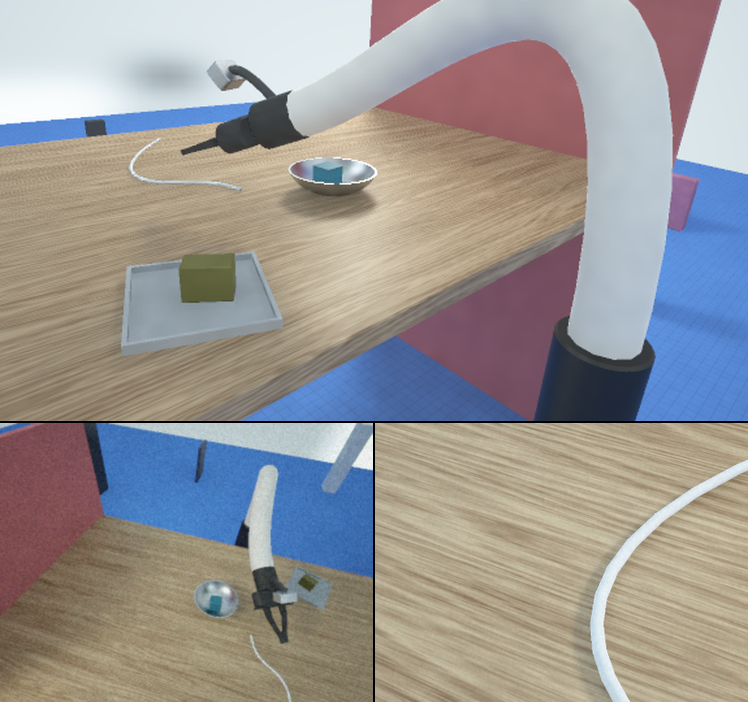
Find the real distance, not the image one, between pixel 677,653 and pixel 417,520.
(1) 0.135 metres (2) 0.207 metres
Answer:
1
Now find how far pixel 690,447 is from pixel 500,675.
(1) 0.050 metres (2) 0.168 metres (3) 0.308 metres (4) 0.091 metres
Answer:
2
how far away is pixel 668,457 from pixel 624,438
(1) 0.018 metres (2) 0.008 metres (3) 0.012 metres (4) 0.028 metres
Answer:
4
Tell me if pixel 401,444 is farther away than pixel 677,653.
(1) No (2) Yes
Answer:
2
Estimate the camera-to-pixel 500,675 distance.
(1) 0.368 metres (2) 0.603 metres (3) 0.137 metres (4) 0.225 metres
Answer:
4
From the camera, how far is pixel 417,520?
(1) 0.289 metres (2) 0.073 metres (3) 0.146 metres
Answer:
1
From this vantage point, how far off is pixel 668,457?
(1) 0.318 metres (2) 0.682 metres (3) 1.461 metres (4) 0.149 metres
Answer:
1
